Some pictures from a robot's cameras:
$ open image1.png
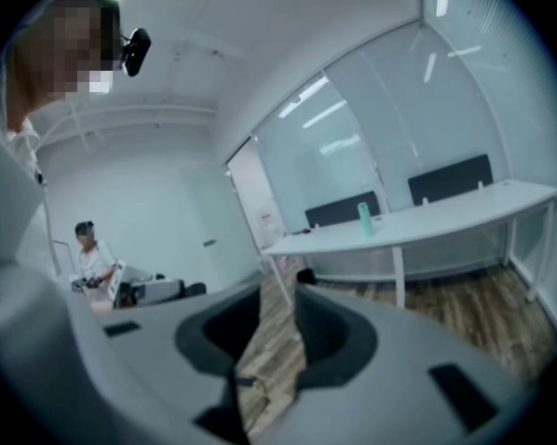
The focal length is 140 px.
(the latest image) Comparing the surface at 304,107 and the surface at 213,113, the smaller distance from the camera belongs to the surface at 304,107.
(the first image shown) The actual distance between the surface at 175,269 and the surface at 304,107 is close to 2.72 meters.
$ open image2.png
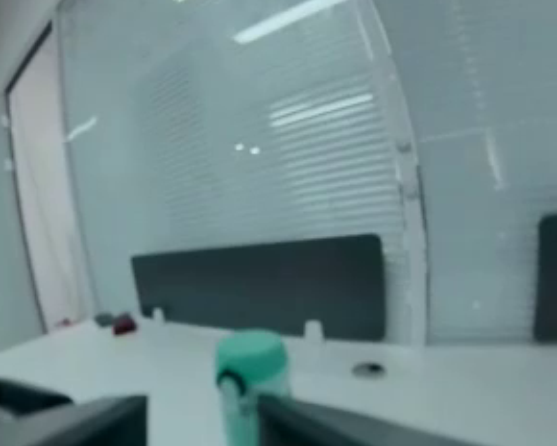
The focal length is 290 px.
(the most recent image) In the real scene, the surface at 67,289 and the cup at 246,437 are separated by 2.49 meters, point to point.
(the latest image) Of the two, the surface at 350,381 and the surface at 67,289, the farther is the surface at 67,289.
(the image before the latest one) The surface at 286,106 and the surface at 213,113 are 2.02 meters apart.
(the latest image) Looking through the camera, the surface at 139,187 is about 0.92 meters away.
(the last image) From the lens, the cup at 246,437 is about 0.18 meters away.
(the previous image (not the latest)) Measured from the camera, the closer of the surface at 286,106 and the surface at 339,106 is the surface at 339,106.
